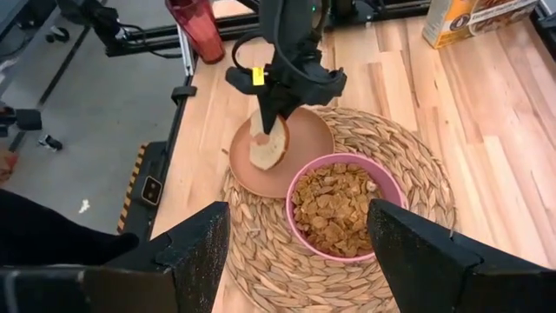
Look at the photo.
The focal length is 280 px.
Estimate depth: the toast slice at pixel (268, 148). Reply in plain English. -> It's 47.6 centimetres away.
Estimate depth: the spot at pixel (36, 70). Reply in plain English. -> It's 243.6 centimetres away.
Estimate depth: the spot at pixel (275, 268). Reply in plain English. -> It's 41.5 centimetres away.
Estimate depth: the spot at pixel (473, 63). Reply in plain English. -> It's 53.9 centimetres away.
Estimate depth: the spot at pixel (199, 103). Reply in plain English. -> It's 62.6 centimetres away.
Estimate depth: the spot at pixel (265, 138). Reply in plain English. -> It's 47.5 centimetres away.
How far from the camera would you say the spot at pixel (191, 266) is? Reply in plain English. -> I'd say 6.8 centimetres.
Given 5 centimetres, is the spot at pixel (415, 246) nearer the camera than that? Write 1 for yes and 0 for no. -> 0
